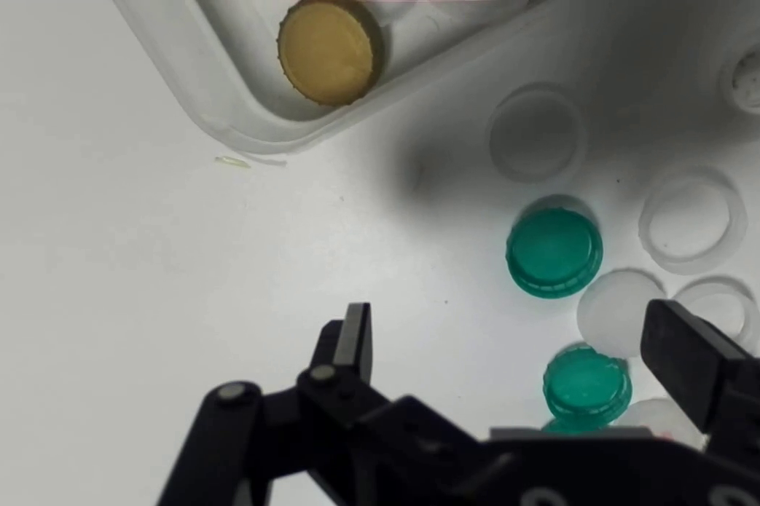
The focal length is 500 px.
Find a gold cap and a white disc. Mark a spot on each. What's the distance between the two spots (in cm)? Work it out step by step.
Gold cap: at (326, 52), depth ≈ 18.1 cm
White disc: at (617, 313), depth ≈ 22.8 cm
Gap in the image plane ≈ 16.0 cm
Depth gap = 22.8 − 18.1 = 4.7 cm
Straight-line distance = √(gap in the image plane² + depth gap²) = √(16.0² + 4.7²) = 16.7 cm
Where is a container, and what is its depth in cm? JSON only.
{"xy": [203, 81], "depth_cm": 17.7}
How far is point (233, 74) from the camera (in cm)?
20.1
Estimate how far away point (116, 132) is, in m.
0.213
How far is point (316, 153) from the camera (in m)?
0.212
